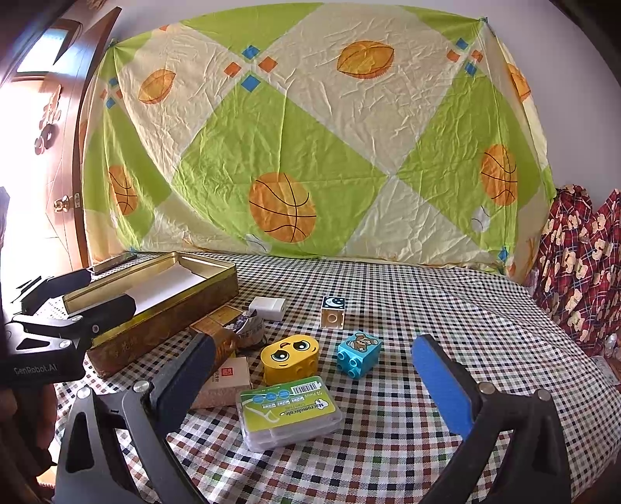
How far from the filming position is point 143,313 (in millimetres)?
224

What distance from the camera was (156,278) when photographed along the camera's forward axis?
409mm

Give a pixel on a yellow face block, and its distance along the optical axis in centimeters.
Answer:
(289, 359), 21.0 centimeters

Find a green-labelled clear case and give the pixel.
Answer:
[289, 411]

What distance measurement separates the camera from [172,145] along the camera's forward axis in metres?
0.472

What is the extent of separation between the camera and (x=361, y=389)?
0.211 metres

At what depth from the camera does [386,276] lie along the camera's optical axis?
48.9 cm

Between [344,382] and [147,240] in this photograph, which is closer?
[344,382]

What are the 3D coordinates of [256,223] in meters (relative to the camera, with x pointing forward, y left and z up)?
(0.529, 0.130, 0.099)

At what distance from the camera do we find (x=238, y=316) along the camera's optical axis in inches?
11.18

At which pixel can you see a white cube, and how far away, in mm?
[333, 312], 308 mm

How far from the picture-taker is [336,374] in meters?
0.231

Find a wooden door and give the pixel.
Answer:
(51,155)

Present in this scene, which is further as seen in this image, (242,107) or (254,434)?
(242,107)

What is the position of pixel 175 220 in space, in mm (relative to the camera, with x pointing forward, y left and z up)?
(562, 376, 127)

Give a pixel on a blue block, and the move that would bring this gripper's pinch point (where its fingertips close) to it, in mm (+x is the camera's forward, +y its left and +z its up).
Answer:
(358,353), offset (91, -43, -48)

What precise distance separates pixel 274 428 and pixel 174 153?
61.9 centimetres

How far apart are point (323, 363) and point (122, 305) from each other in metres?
0.205

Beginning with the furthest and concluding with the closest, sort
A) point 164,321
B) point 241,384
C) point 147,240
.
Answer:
point 147,240, point 164,321, point 241,384

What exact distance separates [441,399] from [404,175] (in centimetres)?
49.1

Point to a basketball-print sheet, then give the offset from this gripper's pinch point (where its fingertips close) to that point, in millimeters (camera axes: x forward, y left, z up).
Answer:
(311,147), offset (337, 6, 291)

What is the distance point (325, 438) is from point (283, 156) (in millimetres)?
501

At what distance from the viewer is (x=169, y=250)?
590 mm
